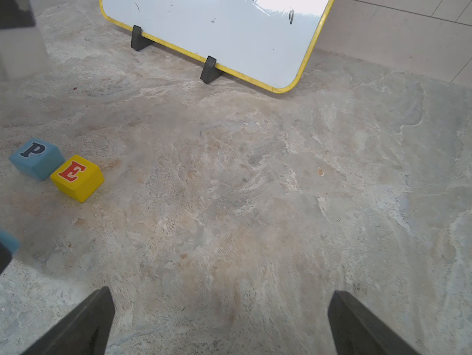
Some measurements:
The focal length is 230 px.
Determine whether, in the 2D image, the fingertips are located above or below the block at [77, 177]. Below
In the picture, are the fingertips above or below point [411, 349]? Above
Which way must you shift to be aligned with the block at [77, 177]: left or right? Left
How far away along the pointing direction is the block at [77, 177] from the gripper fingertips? Around 11 cm
